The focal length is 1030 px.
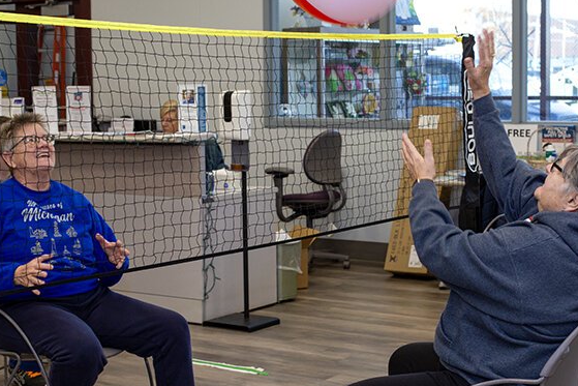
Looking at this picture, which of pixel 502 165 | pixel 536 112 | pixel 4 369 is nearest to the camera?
pixel 502 165

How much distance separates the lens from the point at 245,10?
839cm

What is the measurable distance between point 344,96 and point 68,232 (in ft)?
14.9

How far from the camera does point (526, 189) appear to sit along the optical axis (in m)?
3.17

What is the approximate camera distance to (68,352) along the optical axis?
3.35 meters

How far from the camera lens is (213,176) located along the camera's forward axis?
5.86 m

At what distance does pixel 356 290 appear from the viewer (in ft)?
22.4

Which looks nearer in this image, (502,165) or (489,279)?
(489,279)

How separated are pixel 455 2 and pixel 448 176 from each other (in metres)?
1.43

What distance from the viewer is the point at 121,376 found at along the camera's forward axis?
192 inches

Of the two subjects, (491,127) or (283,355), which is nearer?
(491,127)

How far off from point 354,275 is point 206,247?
183 cm

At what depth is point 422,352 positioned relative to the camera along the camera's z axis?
9.96 feet

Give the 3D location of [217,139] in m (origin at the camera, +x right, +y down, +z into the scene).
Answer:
(-0.41, -0.31, 5.96)

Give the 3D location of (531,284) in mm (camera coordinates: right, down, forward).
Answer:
(599, 224, 2523)

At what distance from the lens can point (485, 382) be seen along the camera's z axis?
8.24ft

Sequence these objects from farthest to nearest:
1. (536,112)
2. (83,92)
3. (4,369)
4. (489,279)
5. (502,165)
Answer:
(536,112) → (83,92) → (4,369) → (502,165) → (489,279)

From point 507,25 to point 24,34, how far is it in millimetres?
4907

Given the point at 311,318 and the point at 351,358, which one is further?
the point at 311,318

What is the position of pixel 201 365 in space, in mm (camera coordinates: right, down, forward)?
(-425, 835, 4984)

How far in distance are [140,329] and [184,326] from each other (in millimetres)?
162

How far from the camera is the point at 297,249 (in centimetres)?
658

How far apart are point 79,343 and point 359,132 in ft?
15.9
